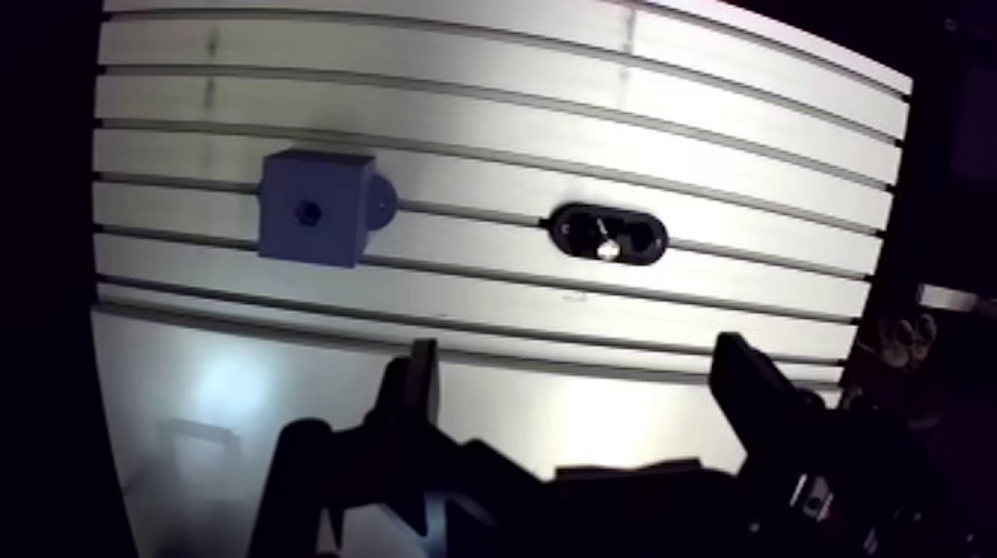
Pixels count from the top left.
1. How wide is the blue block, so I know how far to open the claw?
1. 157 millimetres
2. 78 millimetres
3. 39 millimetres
2
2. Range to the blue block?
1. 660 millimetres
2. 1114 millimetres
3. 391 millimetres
3
